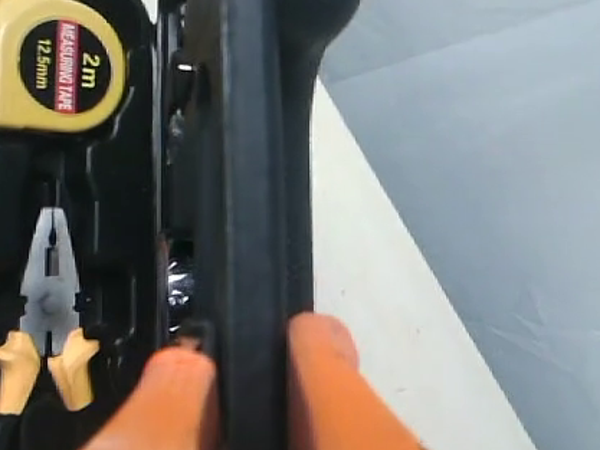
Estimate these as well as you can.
Operator: is the point at x=510, y=128 nearer to camera compared to the point at x=523, y=283
Robot: Yep
Operator: What is the distance between the camera and the point at x=573, y=258? Report lengths in m.
Robot: 0.508
Operator: The point at x=423, y=46 and the point at x=276, y=233: which is further from the camera?
Robot: point at x=423, y=46
